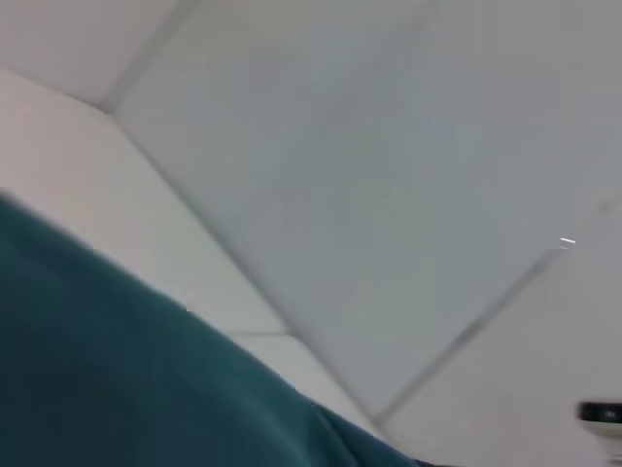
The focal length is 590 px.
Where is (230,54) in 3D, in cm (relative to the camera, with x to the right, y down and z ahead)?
(-13.1, -32.8, 106.6)

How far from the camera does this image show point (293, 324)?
0.923m

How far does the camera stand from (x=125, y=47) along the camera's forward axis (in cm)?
105.8

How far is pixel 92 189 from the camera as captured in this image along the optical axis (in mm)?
797

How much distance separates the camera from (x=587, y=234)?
0.783 m

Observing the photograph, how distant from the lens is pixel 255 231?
3.262 feet

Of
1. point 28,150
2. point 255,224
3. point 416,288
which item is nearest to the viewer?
point 28,150

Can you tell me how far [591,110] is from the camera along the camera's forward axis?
804mm

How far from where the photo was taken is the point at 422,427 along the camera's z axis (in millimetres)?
832

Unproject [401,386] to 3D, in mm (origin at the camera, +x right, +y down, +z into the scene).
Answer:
(140, 213, 852)

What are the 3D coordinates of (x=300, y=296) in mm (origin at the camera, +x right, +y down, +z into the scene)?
(-5, 93, 940)

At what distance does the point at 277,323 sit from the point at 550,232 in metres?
0.400

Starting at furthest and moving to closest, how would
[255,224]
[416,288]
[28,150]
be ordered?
[255,224]
[416,288]
[28,150]

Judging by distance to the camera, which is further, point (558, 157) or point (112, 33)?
point (112, 33)

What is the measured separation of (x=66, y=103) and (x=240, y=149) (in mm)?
299

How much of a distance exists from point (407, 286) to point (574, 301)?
22.1cm

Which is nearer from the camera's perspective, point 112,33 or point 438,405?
point 438,405

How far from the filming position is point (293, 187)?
3.203 ft

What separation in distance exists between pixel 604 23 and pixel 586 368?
0.464m

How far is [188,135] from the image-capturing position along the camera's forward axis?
1.083 meters

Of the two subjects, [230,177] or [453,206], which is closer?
[453,206]

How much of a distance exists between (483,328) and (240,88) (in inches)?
22.72

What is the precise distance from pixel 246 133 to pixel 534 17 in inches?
18.98
